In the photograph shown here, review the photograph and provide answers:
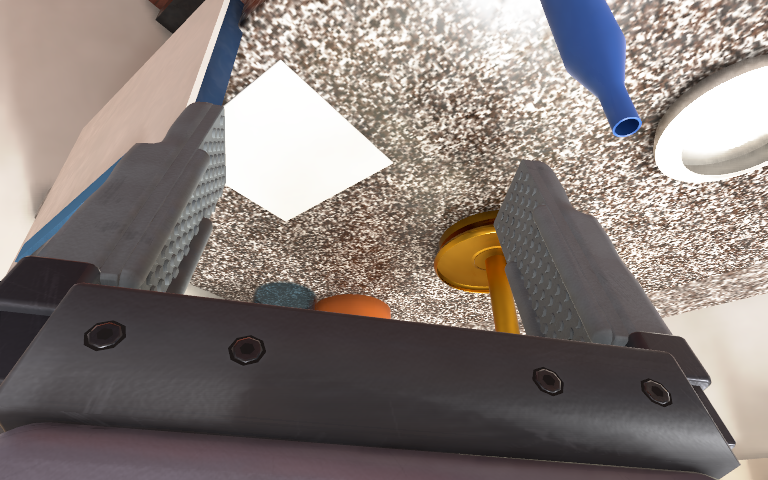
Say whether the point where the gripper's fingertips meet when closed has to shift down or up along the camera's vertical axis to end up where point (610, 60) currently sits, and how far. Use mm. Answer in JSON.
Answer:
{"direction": "up", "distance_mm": 149}

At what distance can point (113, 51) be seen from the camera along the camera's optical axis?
131.9cm

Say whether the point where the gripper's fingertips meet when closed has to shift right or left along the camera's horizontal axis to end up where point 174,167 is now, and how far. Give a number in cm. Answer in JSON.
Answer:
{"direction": "left", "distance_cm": 4.5}

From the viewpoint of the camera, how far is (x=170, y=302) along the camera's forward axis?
0.210 feet

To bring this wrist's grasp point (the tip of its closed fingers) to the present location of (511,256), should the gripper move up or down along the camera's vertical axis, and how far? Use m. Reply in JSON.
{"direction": "down", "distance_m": 0.029}

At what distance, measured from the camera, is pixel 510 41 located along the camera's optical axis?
0.653 m

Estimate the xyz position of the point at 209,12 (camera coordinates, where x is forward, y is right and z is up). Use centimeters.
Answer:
(62.1, -23.9, 31.2)

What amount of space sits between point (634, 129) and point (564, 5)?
0.173 metres

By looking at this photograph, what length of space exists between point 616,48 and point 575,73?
0.041 metres

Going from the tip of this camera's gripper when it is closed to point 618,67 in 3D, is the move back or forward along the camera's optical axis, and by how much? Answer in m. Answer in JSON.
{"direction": "forward", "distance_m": 0.280}

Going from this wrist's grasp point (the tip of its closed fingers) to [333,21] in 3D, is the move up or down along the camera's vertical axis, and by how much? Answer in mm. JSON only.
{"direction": "up", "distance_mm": 279}

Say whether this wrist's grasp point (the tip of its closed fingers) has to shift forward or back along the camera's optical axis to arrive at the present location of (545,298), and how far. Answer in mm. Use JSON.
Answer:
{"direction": "back", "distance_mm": 30}

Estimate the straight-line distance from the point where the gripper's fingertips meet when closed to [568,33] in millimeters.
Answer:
419

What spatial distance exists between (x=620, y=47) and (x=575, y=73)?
4.5cm

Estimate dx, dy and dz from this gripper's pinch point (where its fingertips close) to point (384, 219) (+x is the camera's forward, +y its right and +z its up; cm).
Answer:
(85.6, 0.5, 2.2)

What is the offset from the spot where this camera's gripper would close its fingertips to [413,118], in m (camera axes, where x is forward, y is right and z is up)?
(0.618, 0.054, 0.183)

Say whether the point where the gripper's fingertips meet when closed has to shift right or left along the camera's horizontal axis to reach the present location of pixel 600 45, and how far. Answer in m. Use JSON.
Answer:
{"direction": "right", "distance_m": 0.214}

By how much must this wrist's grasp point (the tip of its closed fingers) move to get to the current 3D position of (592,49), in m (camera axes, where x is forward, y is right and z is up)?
(0.291, 0.208, 0.163)

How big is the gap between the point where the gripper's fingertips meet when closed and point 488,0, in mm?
559

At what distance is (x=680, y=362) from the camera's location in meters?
0.087
